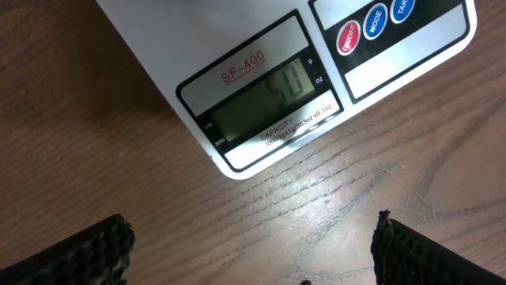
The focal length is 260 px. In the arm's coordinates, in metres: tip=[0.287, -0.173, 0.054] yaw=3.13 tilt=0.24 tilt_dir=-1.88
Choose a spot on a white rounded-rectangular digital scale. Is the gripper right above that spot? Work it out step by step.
White rounded-rectangular digital scale: pixel (267, 68)
Going straight down, the gripper lands at: (246, 182)
Offset right in the picture ≈ 0.010 m
Offset up in the picture ≈ 0.061 m
Picture right, in the arm's axes = (cos(yaw), sin(yaw)) = (cos(3.13), sin(3.13)) = (-1.000, 0.012)
Picture up, in the arm's axes = (-sin(yaw), cos(yaw)) = (-0.012, -1.000)
Move = offset right × picture right + offset up × picture up = 0.010 × (-1.000, 0.012) + 0.061 × (-0.012, -1.000) = (-0.011, -0.061) m
Target = tip + move = (0.287, -0.173) + (-0.011, -0.061) = (0.276, -0.234) m
Distance to move = √((-0.011)² + (-0.061)²) = 0.062 m
Lined up (within 0.02 m)? 0.062 ≥ 0.02, so no
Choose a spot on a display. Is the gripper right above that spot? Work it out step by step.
Display: pixel (251, 111)
Going straight down, the gripper lands at: (246, 182)
Offset right in the picture ≈ 0.003 m
Offset up in the picture ≈ 0.040 m
Picture right, in the arm's axes = (cos(yaw), sin(yaw)) = (cos(3.13), sin(3.13)) = (-1.000, 0.012)
Picture up, in the arm's axes = (-sin(yaw), cos(yaw)) = (-0.012, -1.000)
Move = offset right × picture right + offset up × picture up = 0.003 × (-1.000, 0.012) + 0.040 × (-0.012, -1.000) = (-0.003, -0.040) m
Target = tip + move = (0.287, -0.173) + (-0.003, -0.040) = (0.284, -0.213) m
Distance to move = √((-0.003)² + (-0.040)²) = 0.040 m
Lined up (within 0.02 m)? 0.040 ≥ 0.02, so no
